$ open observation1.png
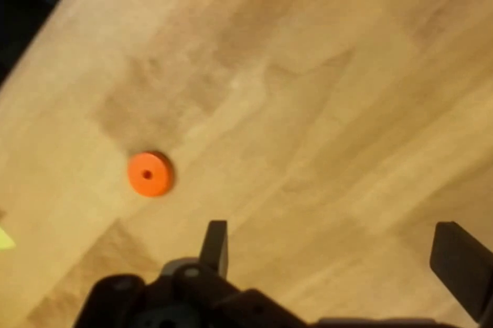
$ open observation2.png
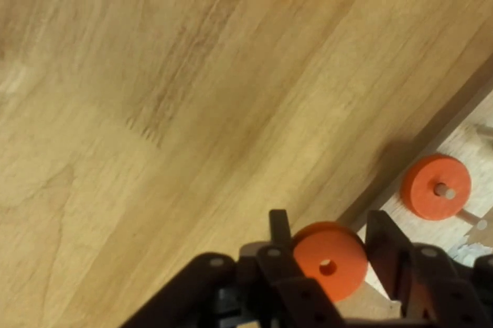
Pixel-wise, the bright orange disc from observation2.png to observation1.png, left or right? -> Left
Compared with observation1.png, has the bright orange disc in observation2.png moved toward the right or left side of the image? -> Right
